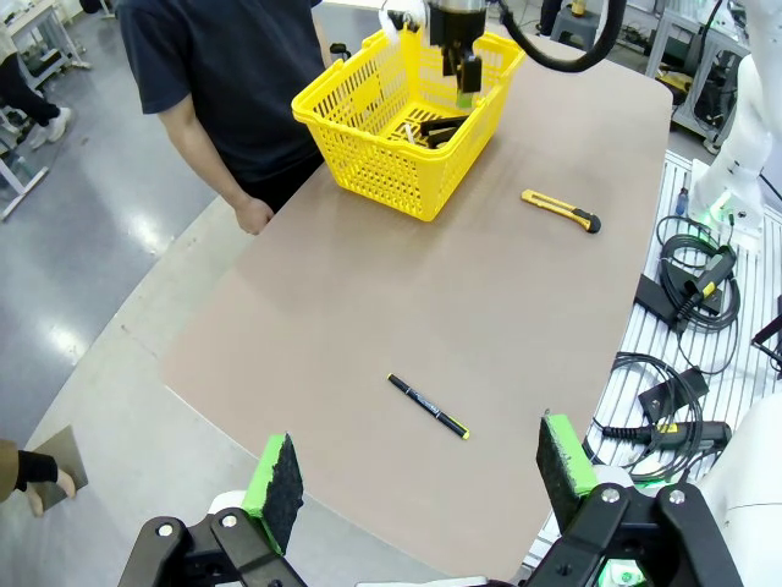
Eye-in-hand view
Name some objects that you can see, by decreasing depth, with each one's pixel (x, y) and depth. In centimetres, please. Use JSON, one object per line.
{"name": "yellow plastic basket", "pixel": [364, 113], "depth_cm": 74.7}
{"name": "yellow utility knife", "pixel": [589, 221], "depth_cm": 68.4}

